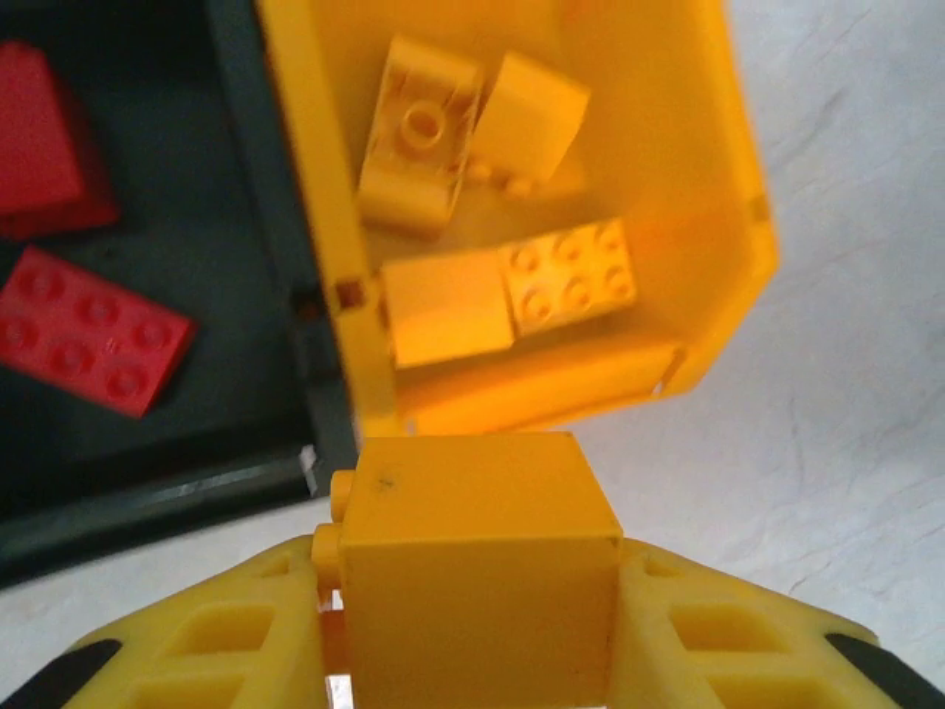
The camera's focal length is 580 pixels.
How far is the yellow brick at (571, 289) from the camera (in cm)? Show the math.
True size ≈ 3.2 cm
Opposite edges: (558, 232), (579, 320)
Size in the image = √((579 − 558)² + (320 − 232)²) = 90 px
Depth = focal length × true size / size in the image = 580 × 3.2 / 90 = 20.6 cm
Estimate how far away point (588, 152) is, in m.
0.219
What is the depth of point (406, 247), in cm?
20.7
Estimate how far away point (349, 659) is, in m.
0.079
